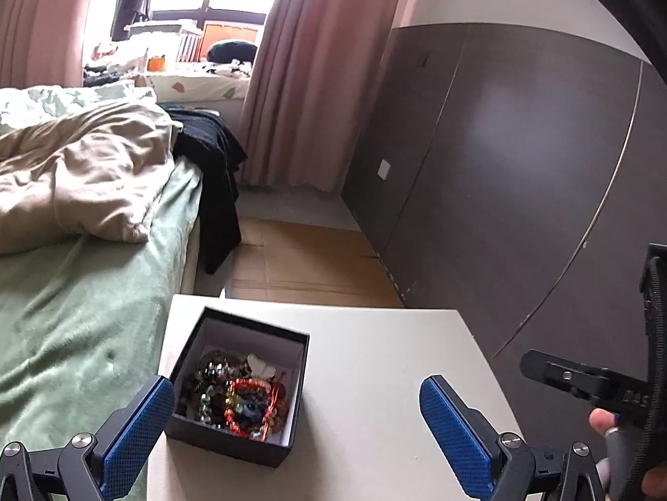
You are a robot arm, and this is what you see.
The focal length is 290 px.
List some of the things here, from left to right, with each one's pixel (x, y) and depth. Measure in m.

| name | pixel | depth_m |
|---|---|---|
| black cloth | [92, 79] | 1.055 |
| black cloth | [205, 139] | 0.755 |
| red beaded bracelet | [235, 386] | 0.236 |
| brown cardboard sheet | [274, 261] | 1.199 |
| black open box | [285, 349] | 0.289 |

